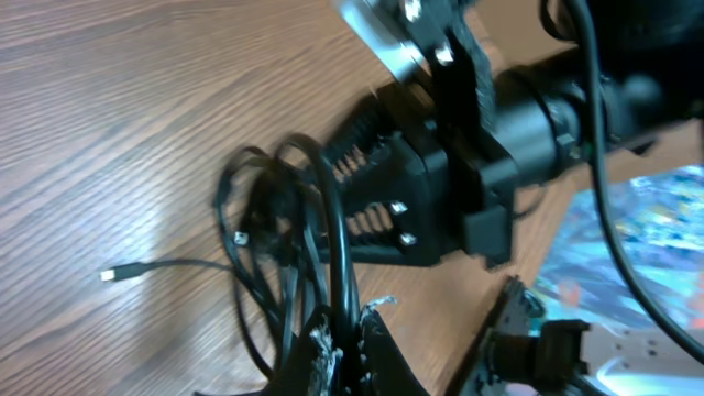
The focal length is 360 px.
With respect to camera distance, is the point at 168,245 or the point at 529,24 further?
the point at 529,24

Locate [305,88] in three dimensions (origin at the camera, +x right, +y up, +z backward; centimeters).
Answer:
(-6.4, 14.6, -47.4)

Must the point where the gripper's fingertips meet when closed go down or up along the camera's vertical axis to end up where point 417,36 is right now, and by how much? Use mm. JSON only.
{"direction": "up", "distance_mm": 86}

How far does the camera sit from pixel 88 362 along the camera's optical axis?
28.2cm

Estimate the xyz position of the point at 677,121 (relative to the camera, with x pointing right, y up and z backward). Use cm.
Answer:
(14.0, 3.3, -15.3)

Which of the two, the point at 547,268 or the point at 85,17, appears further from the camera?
the point at 547,268

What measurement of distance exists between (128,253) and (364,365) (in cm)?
32.3

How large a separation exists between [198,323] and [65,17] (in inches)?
12.43

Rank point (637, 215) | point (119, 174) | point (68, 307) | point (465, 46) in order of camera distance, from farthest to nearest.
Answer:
point (637, 215) → point (119, 174) → point (68, 307) → point (465, 46)

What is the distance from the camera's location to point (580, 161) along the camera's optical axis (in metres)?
0.16

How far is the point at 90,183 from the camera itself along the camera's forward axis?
31.3 cm

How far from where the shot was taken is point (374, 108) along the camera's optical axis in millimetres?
177

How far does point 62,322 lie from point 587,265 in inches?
43.98

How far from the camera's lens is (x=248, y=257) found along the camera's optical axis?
1.204 feet

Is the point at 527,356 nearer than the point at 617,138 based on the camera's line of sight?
No

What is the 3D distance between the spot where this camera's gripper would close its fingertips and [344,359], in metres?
0.01

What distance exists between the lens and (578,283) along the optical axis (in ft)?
3.33

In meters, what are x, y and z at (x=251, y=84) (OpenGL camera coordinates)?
(-0.123, 0.138, -0.429)

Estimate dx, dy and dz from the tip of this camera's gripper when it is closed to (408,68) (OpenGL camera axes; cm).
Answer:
(2.1, 8.0, -3.2)

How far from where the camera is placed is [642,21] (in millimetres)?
135

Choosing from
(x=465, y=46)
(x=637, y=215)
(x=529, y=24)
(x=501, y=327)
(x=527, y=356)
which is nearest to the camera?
(x=465, y=46)

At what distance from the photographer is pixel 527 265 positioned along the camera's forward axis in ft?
2.17

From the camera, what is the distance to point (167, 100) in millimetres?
368

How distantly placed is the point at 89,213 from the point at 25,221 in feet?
0.14

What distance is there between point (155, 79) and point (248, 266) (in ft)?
0.71

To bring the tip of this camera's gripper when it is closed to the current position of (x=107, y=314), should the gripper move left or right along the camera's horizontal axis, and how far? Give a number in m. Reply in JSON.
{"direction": "left", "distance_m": 0.205}

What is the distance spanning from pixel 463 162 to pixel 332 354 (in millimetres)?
90
